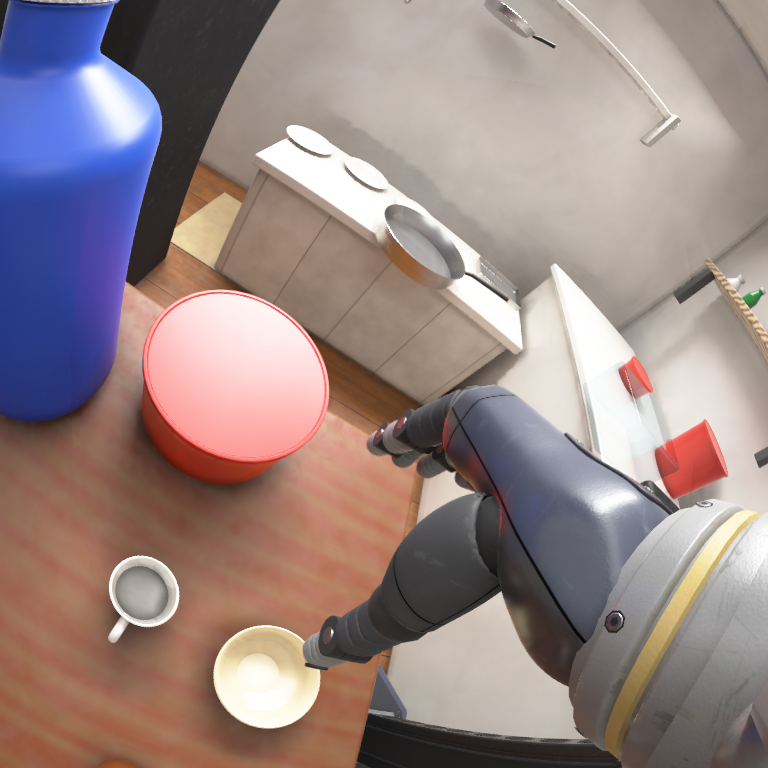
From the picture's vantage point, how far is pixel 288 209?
4.715 ft

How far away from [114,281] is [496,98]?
1.963m

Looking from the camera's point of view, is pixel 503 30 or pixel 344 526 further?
pixel 503 30

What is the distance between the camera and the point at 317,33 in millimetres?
1441

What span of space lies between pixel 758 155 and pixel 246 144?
9.803ft

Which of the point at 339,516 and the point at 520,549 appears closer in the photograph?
the point at 520,549

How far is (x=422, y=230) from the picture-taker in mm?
1628

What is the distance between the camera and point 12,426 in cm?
36.8

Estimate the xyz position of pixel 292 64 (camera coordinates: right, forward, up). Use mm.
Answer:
(-479, 1579, 1672)

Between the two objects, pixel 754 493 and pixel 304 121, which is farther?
pixel 304 121

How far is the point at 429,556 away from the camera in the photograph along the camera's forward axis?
95mm

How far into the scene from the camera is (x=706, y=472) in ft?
3.828

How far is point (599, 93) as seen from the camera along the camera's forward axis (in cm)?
139.1

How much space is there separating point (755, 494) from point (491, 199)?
194.6 centimetres

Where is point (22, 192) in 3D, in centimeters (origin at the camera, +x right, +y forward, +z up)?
(-24.4, 16.8, 12.9)

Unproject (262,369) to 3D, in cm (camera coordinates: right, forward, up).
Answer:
(-16.3, 51.9, 1.9)

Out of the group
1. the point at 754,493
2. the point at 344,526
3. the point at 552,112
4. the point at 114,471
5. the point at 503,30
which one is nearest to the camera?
the point at 114,471

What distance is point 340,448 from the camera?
0.690 metres

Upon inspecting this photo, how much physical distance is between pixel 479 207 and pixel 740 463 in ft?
6.066

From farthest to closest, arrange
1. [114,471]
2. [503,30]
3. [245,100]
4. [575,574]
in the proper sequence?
[245,100]
[503,30]
[114,471]
[575,574]

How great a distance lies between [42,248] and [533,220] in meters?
2.235

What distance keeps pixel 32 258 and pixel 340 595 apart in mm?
574

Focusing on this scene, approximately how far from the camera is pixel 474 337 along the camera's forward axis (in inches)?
67.48
